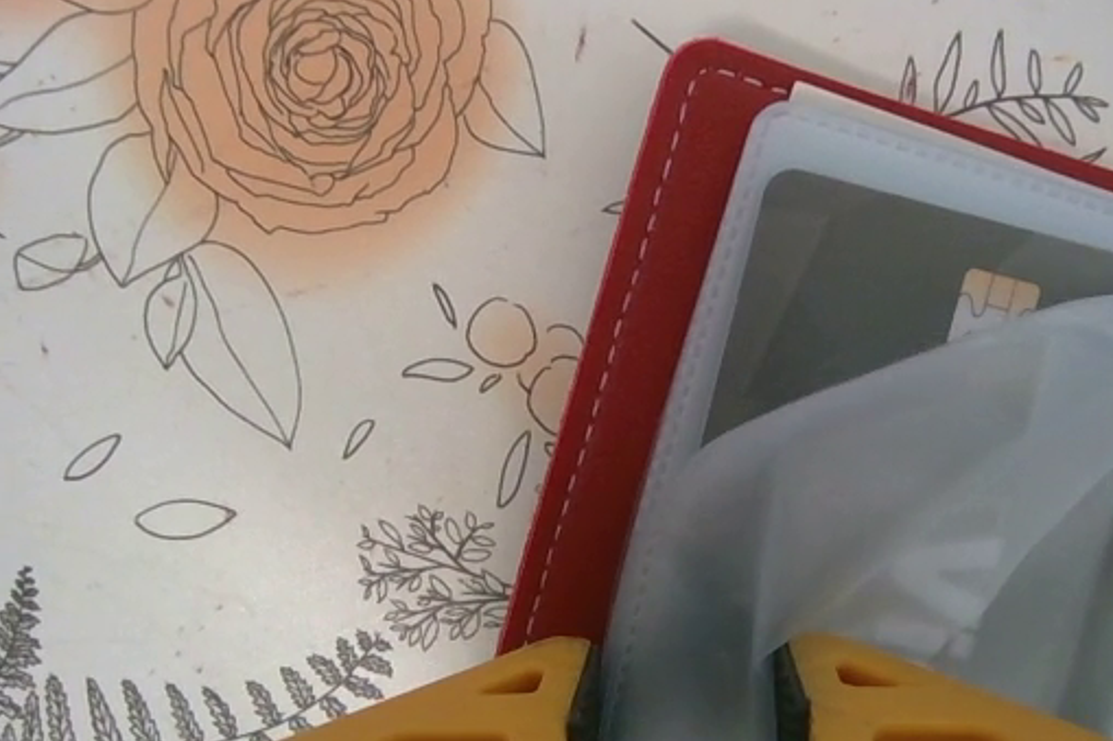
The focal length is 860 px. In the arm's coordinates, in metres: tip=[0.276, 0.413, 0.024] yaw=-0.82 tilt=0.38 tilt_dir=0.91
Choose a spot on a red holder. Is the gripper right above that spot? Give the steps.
Red holder: pixel (617, 370)
Going straight down, the gripper lands at: (691, 670)
Offset right in the picture: about -0.008 m
Offset up in the picture: about 0.034 m
Picture right, in the arm's axes = (cos(yaw), sin(yaw)) = (cos(-0.82), sin(-0.82)) = (0.682, -0.731)
Picture up, in the arm's axes = (-sin(yaw), cos(yaw)) = (0.731, 0.682)
Move = offset right * picture right + offset up * picture up = -0.008 * (0.682, -0.731) + 0.034 * (0.731, 0.682) = (0.019, 0.029) m
Goal = tip + move = (0.276, 0.413) + (0.019, 0.029) = (0.295, 0.442) m
Length of the move = sqrt(0.019^2 + 0.029^2) = 0.035 m
Lined up (within 0.02 m)? 0.035 >= 0.02, so no
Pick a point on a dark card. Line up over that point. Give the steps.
Dark card: pixel (880, 283)
Going straight down, the gripper lands at: (691, 670)
Offset right in the picture: about 0.021 m
Offset up in the picture: about 0.043 m
Picture right, in the arm's axes = (cos(yaw), sin(yaw)) = (cos(-0.82), sin(-0.82)) = (0.682, -0.731)
Picture up, in the arm's axes = (-sin(yaw), cos(yaw)) = (0.731, 0.682)
Move = offset right * picture right + offset up * picture up = 0.021 * (0.682, -0.731) + 0.043 * (0.731, 0.682) = (0.046, 0.014) m
Goal = tip + move = (0.276, 0.413) + (0.046, 0.014) = (0.322, 0.427) m
Length of the move = sqrt(0.046^2 + 0.014^2) = 0.048 m
Lined up before moving (within 0.02 m)? 0.048 >= 0.02, so no
